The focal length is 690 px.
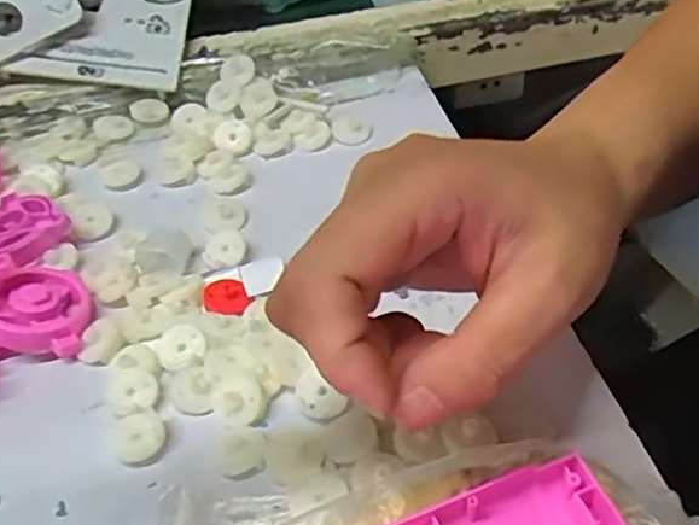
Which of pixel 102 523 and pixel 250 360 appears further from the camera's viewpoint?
pixel 250 360

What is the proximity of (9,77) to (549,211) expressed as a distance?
1.318 ft

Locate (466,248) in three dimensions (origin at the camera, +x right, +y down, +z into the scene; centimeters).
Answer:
(3.3, -0.4, 19.3)

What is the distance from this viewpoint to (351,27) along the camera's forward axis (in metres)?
0.505

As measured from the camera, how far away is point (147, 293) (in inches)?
13.64

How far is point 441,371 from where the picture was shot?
0.601 feet

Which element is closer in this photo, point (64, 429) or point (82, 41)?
point (64, 429)

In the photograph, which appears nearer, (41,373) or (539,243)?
(539,243)

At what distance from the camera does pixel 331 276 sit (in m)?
0.173

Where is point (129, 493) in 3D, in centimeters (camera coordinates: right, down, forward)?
(-8.8, 9.3, 27.5)

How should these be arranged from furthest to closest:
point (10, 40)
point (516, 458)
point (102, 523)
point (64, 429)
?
point (10, 40), point (64, 429), point (102, 523), point (516, 458)

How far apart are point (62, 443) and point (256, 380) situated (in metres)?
0.086

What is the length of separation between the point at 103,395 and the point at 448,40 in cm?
34.3

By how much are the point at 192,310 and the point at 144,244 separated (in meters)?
0.045

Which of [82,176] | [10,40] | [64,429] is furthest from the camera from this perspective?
[10,40]

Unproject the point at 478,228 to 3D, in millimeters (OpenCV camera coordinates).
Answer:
(35, -9, 191)

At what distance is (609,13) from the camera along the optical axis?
1.729 ft

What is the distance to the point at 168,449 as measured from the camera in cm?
28.9

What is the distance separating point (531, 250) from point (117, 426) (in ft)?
0.640

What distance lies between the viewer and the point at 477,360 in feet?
0.599

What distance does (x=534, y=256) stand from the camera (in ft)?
0.628

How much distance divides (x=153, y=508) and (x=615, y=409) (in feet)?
0.630

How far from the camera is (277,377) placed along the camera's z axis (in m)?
0.307
